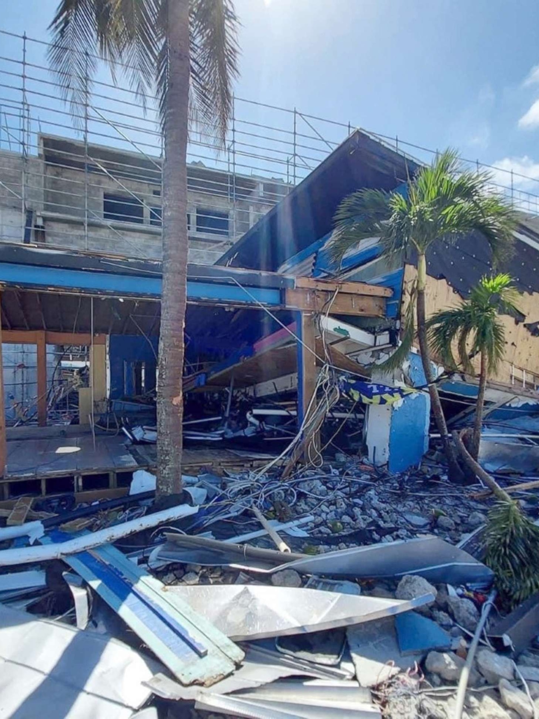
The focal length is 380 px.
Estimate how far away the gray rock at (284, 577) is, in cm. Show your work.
Endpoints: (270, 577), (301, 579)
Actual span ~ 27.5 cm
Apparent span = sqrt((301 - 270)**2 + (579 - 577)**2) = 31 px
Distance from the camera = focal length * actual span / apparent span = 380 * 27.5 / 31 = 337.1 cm
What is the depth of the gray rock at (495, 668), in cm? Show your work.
Endpoints: (475, 666), (515, 666)
Actual span ~ 24.3 cm
Apparent span = 515 - 475 = 40 px
Distance from the camera = focal length * actual span / apparent span = 380 * 24.3 / 40 = 230.8 cm
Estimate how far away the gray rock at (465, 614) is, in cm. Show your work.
Endpoints: (448, 596), (474, 631)
Actual span ~ 32.5 cm
Apparent span = sqrt((474 - 448)**2 + (631 - 596)**2) = 44 px
Distance from the camera = focal length * actual span / apparent span = 380 * 32.5 / 44 = 280.7 cm
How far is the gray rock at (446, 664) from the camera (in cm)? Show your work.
Endpoints: (423, 664), (464, 664)
Actual span ~ 25.5 cm
Apparent span = 464 - 423 = 41 px
Distance from the camera = focal length * actual span / apparent span = 380 * 25.5 / 41 = 236.3 cm
